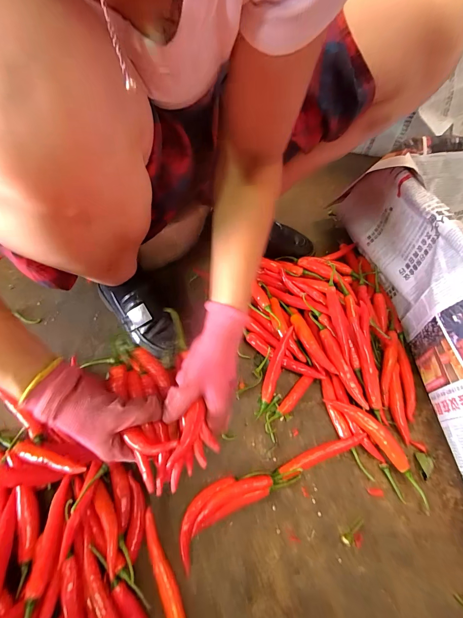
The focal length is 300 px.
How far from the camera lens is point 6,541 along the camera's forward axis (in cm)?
35.1

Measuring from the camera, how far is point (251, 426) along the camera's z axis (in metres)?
0.470

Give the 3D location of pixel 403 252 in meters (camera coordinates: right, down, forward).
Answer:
(0.305, -0.099, 0.525)

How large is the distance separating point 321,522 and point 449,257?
1.343 feet

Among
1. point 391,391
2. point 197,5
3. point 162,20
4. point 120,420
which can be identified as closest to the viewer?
point 197,5

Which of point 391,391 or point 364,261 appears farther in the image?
point 364,261

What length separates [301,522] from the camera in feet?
1.353

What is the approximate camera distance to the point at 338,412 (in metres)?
0.476

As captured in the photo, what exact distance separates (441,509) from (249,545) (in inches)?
11.07

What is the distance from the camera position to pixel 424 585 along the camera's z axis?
0.379m

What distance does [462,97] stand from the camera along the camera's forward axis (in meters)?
0.744

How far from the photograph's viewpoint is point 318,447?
438mm

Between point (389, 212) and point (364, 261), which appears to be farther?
point (364, 261)

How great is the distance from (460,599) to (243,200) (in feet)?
1.824

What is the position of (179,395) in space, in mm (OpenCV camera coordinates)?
(-57, 93, 321)

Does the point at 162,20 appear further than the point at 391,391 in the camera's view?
No

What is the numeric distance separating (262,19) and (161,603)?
0.578 m

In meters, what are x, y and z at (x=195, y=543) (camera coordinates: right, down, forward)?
(-0.048, 0.310, 0.393)

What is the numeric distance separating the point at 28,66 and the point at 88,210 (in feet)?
0.283

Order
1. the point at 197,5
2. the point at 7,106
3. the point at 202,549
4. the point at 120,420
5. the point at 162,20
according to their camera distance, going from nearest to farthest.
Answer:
the point at 7,106, the point at 197,5, the point at 162,20, the point at 120,420, the point at 202,549

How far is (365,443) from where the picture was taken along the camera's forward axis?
456 mm

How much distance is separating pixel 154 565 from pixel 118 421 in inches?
8.22

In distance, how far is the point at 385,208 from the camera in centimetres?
53.7
